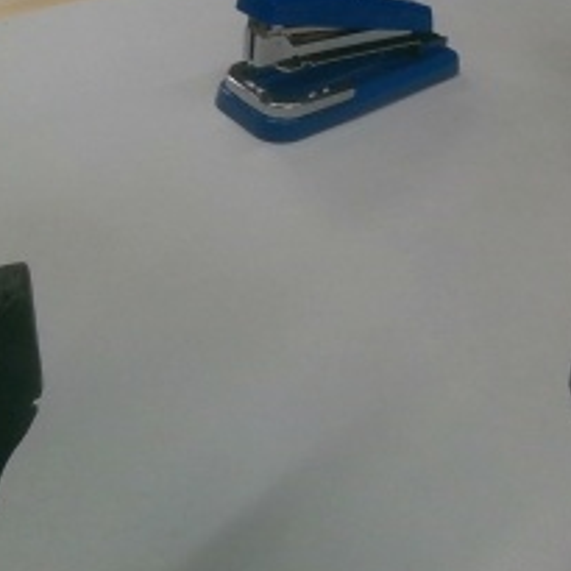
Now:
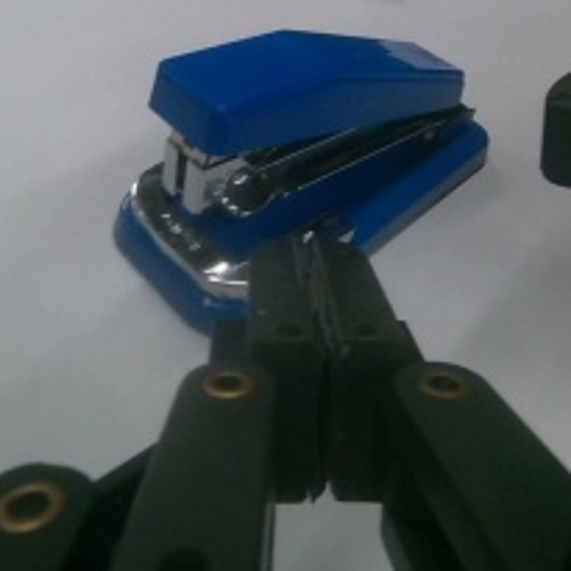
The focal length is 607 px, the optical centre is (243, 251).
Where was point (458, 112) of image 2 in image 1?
[432, 37]
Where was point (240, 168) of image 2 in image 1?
[285, 44]
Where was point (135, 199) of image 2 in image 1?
[227, 77]
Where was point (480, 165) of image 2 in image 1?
[453, 74]
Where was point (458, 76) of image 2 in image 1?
[426, 10]
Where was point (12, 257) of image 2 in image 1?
[158, 111]
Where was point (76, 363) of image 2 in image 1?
[194, 150]
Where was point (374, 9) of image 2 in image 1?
out of view
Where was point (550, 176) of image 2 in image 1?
moved
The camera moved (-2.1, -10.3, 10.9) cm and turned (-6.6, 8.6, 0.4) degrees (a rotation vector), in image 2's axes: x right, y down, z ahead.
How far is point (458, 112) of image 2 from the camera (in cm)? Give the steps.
Same point in image 1: (432, 37)
Lens distortion: small
With the camera's turn undone = (432, 37) rotated by (6.6, -8.6, -0.4) degrees = (341, -37)
Parallax in y = -37 - 112 = -149 px
Pixels from centre = -37 - 251 = -288 px
Depth = (focal length * move down - pixels from centre * move ahead) / parallax = (607 * (-10.3) - (-288) * 10.9) / (-149) = (-6252.1 - (-3139.2)) / (-149) = -3112.9 / (-149) = 20.9 cm
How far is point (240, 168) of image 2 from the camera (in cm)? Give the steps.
Same point in image 1: (285, 44)
Lens distortion: small
With the camera's turn undone = (285, 44) rotated by (6.6, -8.6, -0.4) degrees = (192, -38)
Parallax in y = -38 - 168 = -206 px
Pixels from centre = -38 - 251 = -289 px
Depth = (focal length * move down - pixels from centre * move ahead) / parallax = (607 * (-10.3) - (-289) * 10.9) / (-206) = (-6252.1 - (-3150.1)) / (-206) = -3102 / (-206) = 15.1 cm
